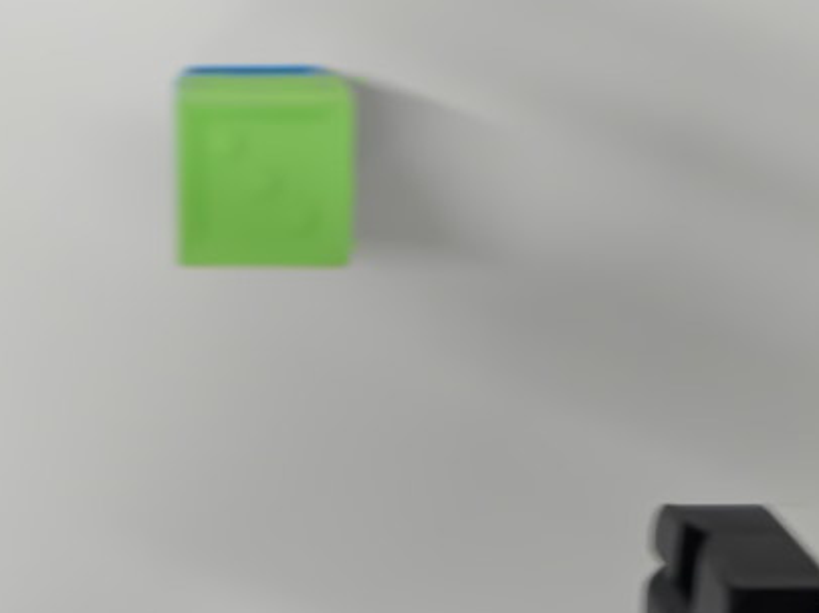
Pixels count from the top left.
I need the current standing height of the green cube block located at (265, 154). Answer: Its top is 105 millimeters up.
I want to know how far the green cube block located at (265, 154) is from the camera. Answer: 302 millimeters or so.
